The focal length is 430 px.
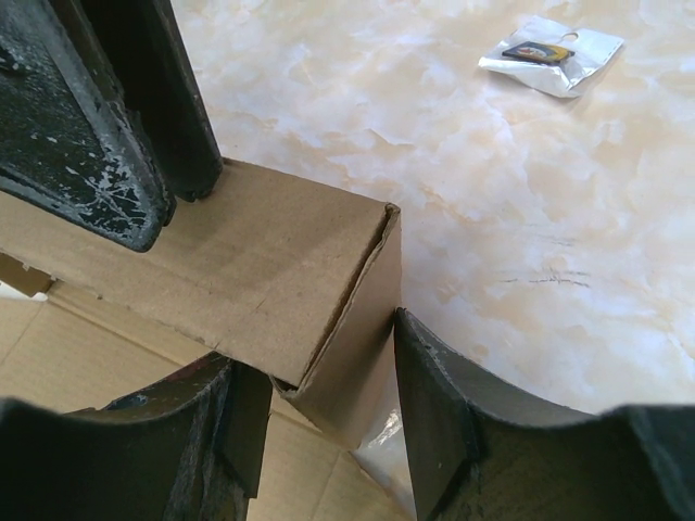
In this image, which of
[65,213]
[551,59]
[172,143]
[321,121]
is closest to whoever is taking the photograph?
[65,213]

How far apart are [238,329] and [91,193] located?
40 millimetres

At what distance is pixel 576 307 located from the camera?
174 mm

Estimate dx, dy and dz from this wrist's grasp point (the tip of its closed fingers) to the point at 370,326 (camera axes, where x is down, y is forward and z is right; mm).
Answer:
(-3, -30, 10)

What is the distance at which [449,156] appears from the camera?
0.213 meters

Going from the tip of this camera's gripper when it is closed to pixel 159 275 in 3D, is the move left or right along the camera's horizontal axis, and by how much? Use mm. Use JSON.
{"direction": "left", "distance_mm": 43}

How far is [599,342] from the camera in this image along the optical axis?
167 mm

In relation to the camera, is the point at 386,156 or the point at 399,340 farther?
the point at 386,156

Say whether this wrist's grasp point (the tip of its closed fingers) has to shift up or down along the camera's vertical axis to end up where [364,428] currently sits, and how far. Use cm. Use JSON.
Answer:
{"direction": "down", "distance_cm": 4.1}

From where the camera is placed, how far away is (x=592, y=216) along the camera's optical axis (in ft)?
0.619

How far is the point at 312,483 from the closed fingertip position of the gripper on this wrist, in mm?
66

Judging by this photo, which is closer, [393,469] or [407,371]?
[407,371]

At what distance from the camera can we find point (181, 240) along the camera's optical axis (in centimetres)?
10.8

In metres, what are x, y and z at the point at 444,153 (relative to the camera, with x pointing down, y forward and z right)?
(-0.056, 0.215, 0.049)

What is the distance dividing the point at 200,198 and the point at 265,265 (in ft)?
0.098

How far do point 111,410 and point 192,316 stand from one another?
3.2 centimetres

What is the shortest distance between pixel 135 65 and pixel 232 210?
39 mm

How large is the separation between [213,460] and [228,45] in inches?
10.79

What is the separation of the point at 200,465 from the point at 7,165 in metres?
0.065

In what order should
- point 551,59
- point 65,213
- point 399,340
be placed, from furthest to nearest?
point 551,59, point 399,340, point 65,213

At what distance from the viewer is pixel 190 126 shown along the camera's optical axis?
0.103 meters

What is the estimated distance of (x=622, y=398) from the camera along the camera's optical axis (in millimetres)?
158

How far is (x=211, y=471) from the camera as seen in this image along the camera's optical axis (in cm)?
7.3

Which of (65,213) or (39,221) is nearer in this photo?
(65,213)

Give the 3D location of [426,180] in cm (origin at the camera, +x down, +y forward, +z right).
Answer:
(-4.1, 21.0, 3.9)

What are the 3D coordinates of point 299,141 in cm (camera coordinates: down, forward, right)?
(-6.7, 23.3, -2.6)

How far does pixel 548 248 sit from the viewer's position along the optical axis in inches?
7.33
